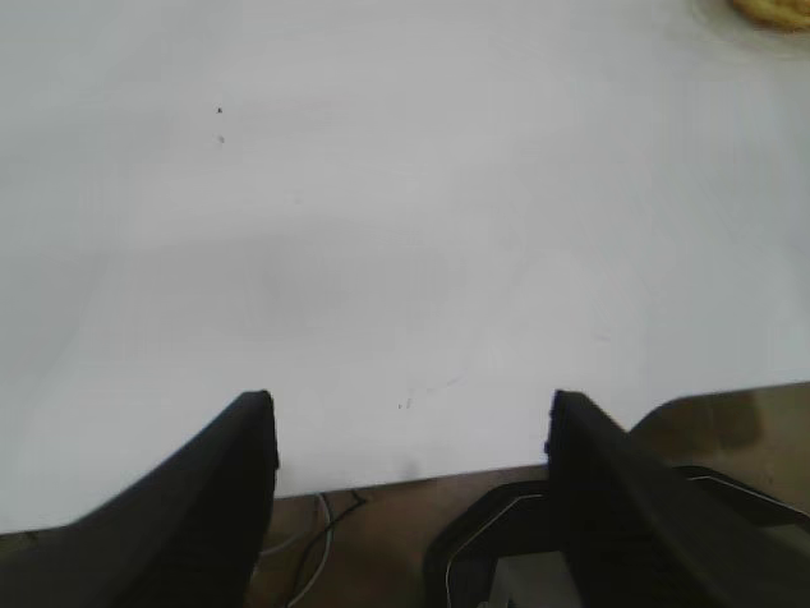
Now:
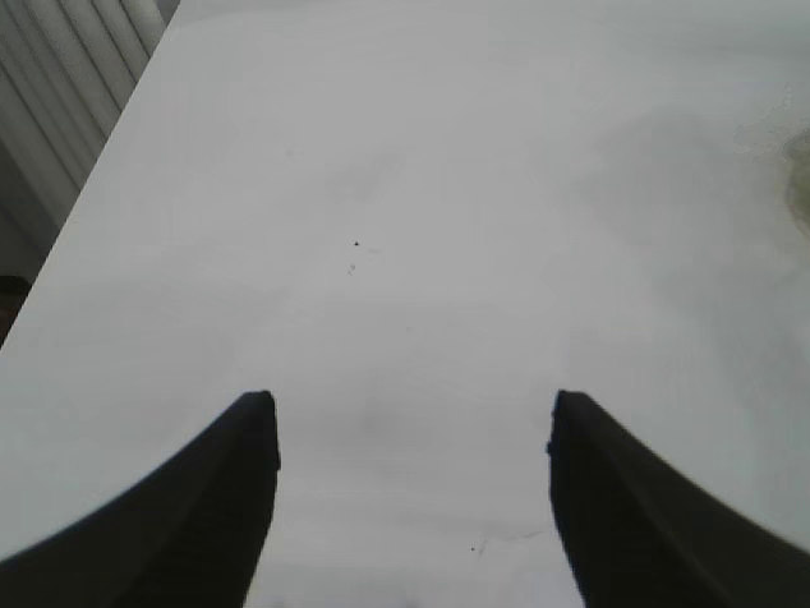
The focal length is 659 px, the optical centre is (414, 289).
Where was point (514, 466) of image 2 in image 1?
[429, 315]
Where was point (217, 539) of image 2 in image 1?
on the gripper
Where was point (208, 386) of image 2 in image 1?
[90, 291]
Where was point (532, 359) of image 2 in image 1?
[433, 199]
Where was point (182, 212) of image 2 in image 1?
[0, 88]
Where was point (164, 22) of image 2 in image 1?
out of view
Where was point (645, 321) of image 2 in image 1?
[545, 135]
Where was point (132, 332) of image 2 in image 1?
out of view
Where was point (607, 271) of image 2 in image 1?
[500, 84]
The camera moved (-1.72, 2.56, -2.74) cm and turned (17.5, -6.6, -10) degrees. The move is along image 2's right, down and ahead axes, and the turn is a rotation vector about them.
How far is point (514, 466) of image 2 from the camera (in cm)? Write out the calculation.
Same point in image 1: (429, 315)
Lens distortion: small
With the camera's turn undone = (429, 315) rotated by (-17.5, 6.6, 10) degrees = (485, 536)
Disparity in y = 536 - 466 = 70 px
Pixels from centre = 536 - 289 = 247 px
Depth = (focal length * move down - pixels from centre * move ahead) / disparity = (659 * 2.56 - 247 * (-2.74)) / 70 = (1687.04 - (-676.78)) / 70 = 2363.82 / 70 = 33.8 cm
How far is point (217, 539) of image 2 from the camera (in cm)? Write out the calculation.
Same point in image 1: it moves with the camera, so can't triangulate
Depth by eye: about 9.1 cm
